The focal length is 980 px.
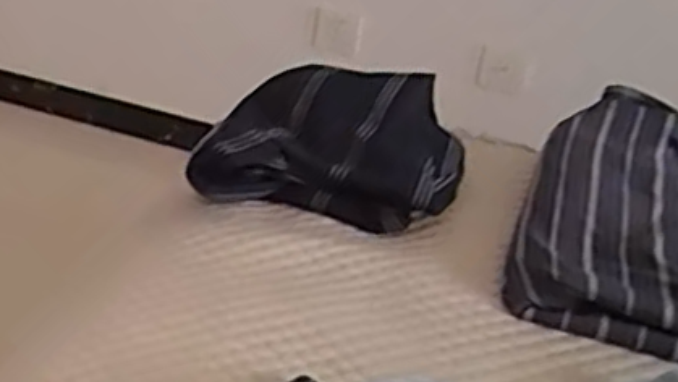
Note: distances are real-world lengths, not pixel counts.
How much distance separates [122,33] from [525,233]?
145.9 cm

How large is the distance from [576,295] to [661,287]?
0.076 meters

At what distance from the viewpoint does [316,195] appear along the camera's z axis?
3.316 ft

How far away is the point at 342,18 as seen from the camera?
183.6 centimetres

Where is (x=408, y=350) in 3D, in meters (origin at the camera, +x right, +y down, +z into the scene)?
(0.059, 0.136, 0.846)

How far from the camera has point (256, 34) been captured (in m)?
2.011

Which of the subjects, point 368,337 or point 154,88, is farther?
point 154,88

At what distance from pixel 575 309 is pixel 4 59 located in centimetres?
174.7

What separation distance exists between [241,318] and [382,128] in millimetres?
326

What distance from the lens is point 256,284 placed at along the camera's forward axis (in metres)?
0.889

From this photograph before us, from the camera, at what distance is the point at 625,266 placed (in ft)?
2.971

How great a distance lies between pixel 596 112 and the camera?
44.53 inches

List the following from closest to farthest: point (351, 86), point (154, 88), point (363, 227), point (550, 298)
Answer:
point (550, 298)
point (363, 227)
point (351, 86)
point (154, 88)

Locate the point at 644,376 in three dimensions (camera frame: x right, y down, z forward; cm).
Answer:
(25.7, 15.7, 85.4)

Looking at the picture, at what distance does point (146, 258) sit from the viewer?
3.060ft

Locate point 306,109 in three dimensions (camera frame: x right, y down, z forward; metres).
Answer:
(-0.036, -0.090, 1.093)

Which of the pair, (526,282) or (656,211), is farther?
(656,211)

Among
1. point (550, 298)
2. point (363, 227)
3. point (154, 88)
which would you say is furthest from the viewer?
point (154, 88)

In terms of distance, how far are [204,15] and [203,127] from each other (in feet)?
0.832

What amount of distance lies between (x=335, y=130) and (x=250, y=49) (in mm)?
1009

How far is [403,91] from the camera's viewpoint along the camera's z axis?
3.714ft

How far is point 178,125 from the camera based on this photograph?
2.207 m

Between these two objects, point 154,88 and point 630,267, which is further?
point 154,88
